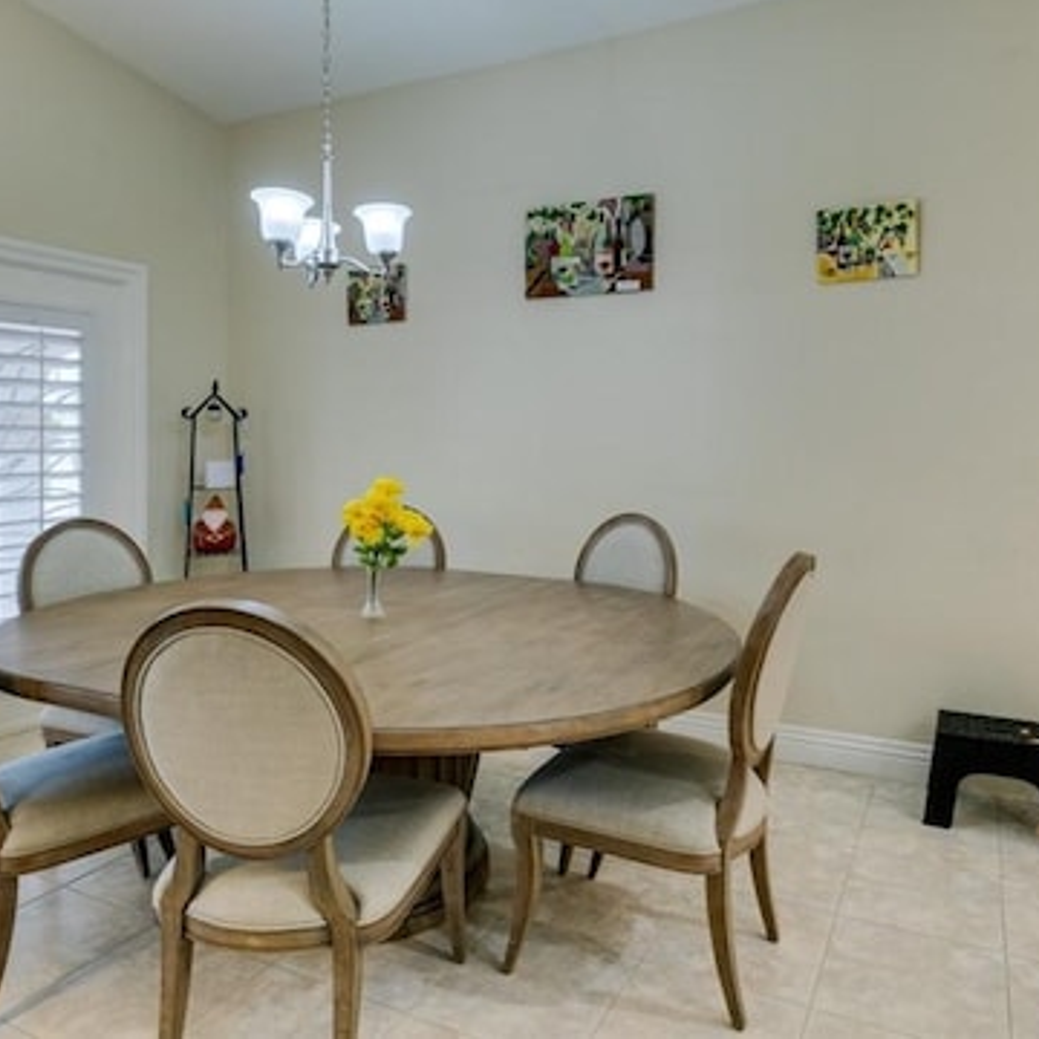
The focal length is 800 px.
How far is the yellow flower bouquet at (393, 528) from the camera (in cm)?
224.0
